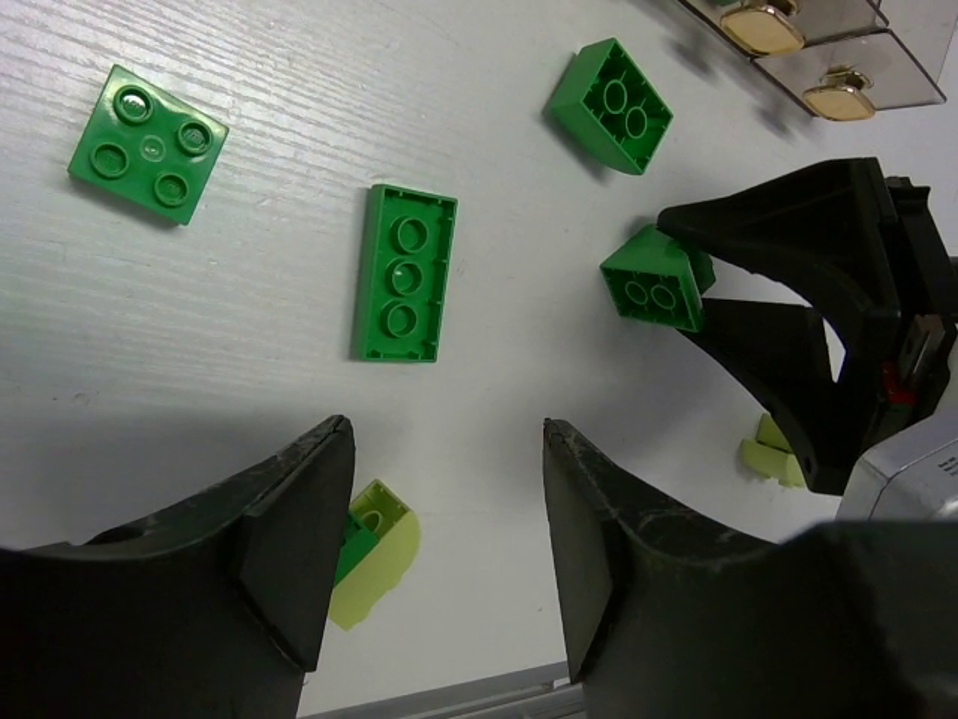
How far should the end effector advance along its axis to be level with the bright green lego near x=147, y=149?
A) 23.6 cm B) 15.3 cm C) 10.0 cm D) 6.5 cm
D
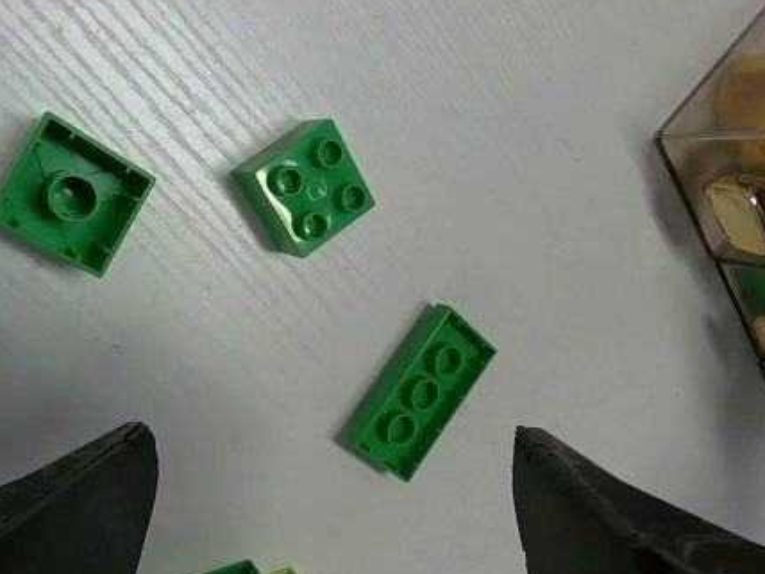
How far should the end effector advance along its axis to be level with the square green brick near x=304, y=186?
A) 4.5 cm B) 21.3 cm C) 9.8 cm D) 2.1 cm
C
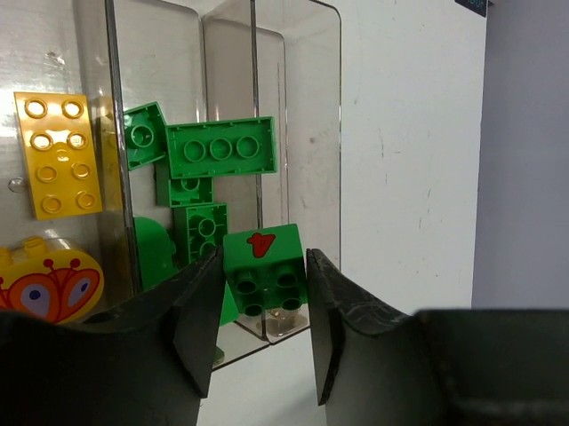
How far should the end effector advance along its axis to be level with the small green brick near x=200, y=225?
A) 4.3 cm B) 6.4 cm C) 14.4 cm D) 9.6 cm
B
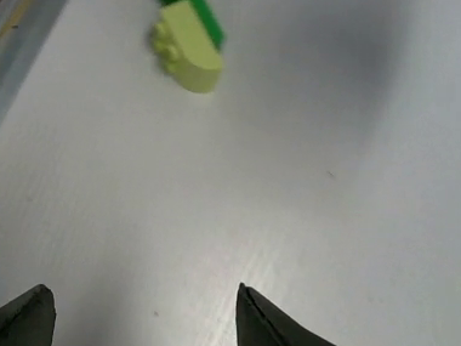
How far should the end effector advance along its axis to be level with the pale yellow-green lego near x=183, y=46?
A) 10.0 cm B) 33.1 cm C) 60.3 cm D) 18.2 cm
D
